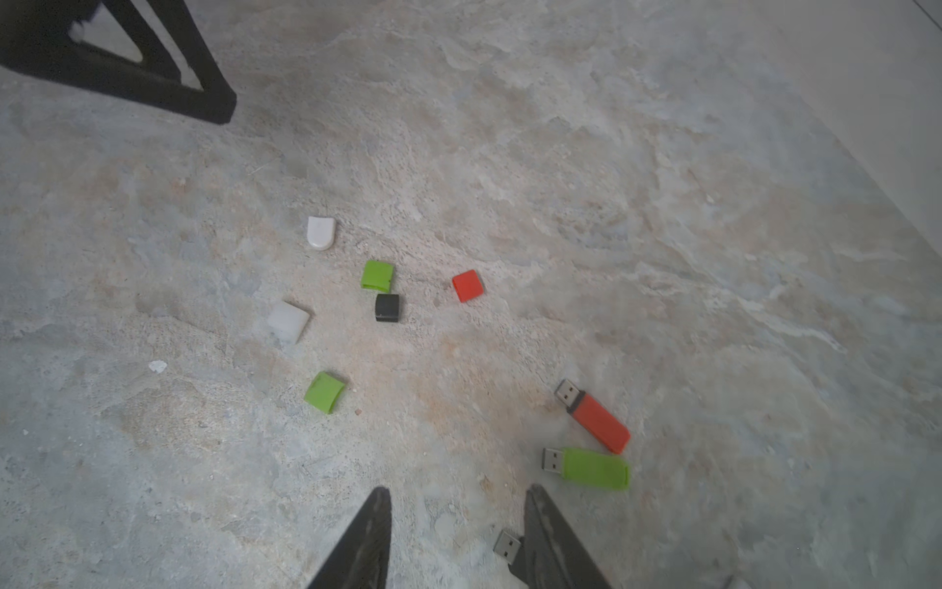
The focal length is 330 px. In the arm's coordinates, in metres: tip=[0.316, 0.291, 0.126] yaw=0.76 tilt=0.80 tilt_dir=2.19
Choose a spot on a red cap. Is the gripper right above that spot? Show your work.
Red cap: pixel (467, 285)
Where the gripper would land: (431, 464)
Gap right in the image ≈ 0.020 m
Gap up in the image ≈ 0.107 m
Image right, in the arm's axes = (cos(yaw), sin(yaw)) = (cos(0.76), sin(0.76)) = (0.725, 0.689)
Image up, in the arm's axes = (-sin(yaw), cos(yaw)) = (-0.689, 0.725)
Move = gap right × image right + gap up × image up = 0.020 × (0.725, 0.689) + 0.107 × (-0.689, 0.725) = (-0.059, 0.091) m
Goal = tip + move = (0.316, 0.291) + (-0.059, 0.091) = (0.257, 0.382) m
Length of the move = √((-0.059)² + 0.091²) = 0.108 m
Lined up (within 0.02 m)? 0.108 ≥ 0.02, so no
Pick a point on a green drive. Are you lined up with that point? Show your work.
Green drive: pixel (588, 467)
Where the gripper would land: (431, 464)
Gap right in the image ≈ 0.097 m
Gap up in the image ≈ -0.001 m
Image right, in the arm's axes = (cos(yaw), sin(yaw)) = (cos(0.76), sin(0.76)) = (0.725, 0.689)
Image up, in the arm's axes = (-sin(yaw), cos(yaw)) = (-0.689, 0.725)
Move = gap right × image right + gap up × image up = 0.097 × (0.725, 0.689) + (-0.001) × (-0.689, 0.725) = (0.071, 0.066) m
Goal = tip + move = (0.316, 0.291) + (0.071, 0.066) = (0.387, 0.357) m
Length of the move = √(0.071² + 0.066²) = 0.097 m
Lined up (within 0.02 m)? 0.097 ≥ 0.02, so no
